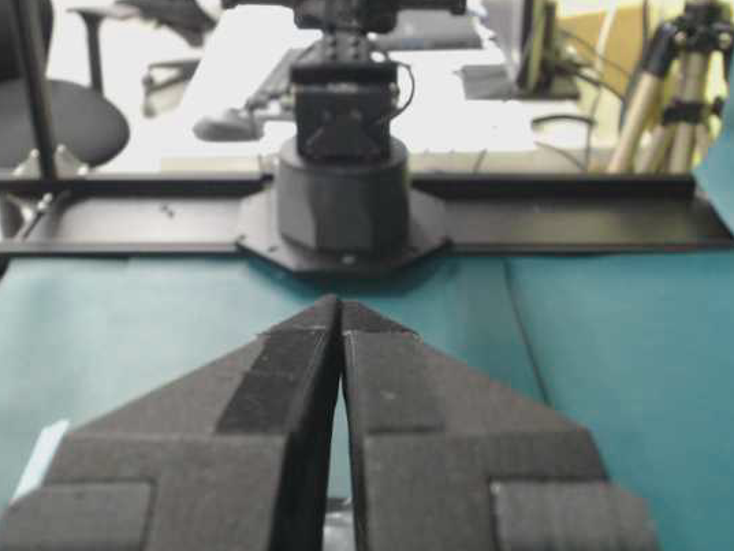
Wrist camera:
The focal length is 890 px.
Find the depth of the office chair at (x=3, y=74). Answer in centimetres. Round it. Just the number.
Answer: 154
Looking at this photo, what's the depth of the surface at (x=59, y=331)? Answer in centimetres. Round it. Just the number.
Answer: 63
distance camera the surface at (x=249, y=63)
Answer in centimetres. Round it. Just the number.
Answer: 124
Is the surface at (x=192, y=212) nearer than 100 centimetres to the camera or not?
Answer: yes
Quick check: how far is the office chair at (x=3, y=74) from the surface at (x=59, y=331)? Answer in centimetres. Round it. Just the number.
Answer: 107
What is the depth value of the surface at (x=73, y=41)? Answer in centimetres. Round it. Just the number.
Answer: 172
